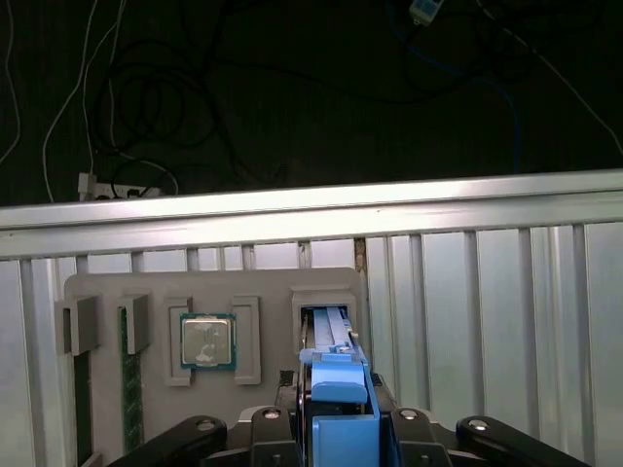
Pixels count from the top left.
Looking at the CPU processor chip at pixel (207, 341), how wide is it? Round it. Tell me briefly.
Approximately 0.03 meters.

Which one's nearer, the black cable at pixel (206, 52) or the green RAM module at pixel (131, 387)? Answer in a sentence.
Pretty sure it's the green RAM module.

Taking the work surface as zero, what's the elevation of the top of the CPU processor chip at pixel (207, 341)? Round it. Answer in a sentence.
Its top is 0.02 meters up.

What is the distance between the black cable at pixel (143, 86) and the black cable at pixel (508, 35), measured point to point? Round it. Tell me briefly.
About 1.06 meters apart.

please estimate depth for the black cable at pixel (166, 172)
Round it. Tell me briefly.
Estimated at 1.10 meters.

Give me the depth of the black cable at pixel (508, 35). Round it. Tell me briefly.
Somewhere near 1.09 meters.

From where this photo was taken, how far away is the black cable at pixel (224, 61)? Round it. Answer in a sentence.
It's about 1.09 meters away.

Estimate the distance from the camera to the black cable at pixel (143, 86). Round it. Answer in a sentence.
The black cable at pixel (143, 86) sits about 1.10 meters away.

